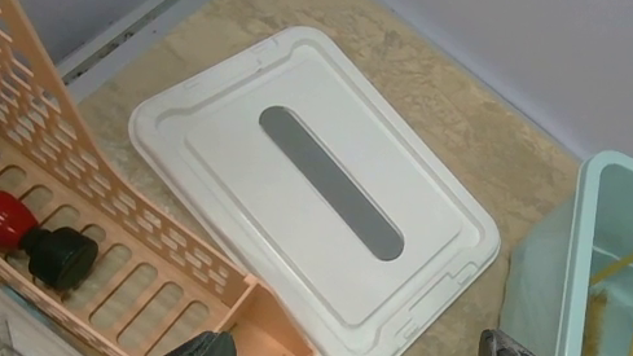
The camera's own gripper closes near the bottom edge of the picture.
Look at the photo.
(1) Forward gap along the tool axis between gripper tips and the white lid seen at (316, 187)? Report lengths in centimetres.
Solution: 27.6 cm
(2) How far across, left or right, is the white lid seen at (316, 187) from the jaws? Report lengths in centimetres.
Solution: Left: 4.9 cm
